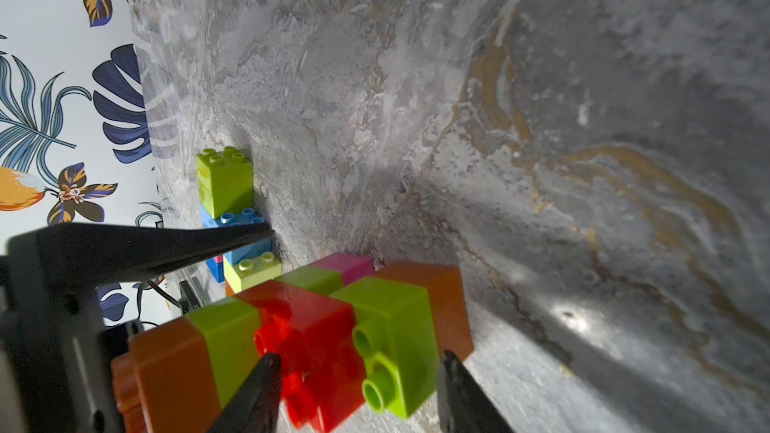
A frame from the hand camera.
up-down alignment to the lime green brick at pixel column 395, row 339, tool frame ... Up by 0.016 meters
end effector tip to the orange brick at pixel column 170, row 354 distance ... 0.062 meters
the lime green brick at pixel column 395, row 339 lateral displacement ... Right by 0.008 meters
